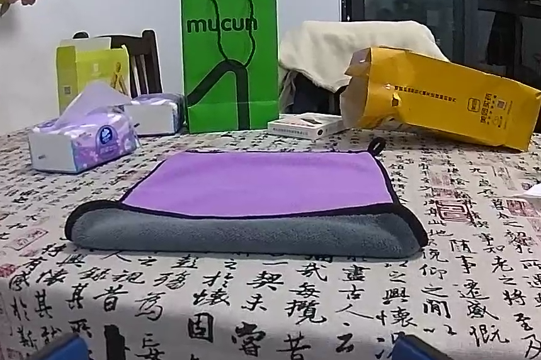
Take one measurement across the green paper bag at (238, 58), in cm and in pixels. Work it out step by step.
Physical size ≈ 17.0 cm
Edges: (182, 60), (277, 57)
Size in the image = sqrt((277 - 182)^2 + (60 - 57)^2) = 95 px
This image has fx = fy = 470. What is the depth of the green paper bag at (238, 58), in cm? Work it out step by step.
Distance = focal length * physical size / size in the image = 470 * 17.0 / 95 = 84.1 cm
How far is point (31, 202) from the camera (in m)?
0.509
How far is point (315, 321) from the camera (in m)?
0.271
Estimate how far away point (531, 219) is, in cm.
40.8
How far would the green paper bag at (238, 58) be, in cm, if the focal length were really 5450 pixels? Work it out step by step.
Distance = focal length * physical size / size in the image = 5450 * 17.0 / 95 = 975.3 cm
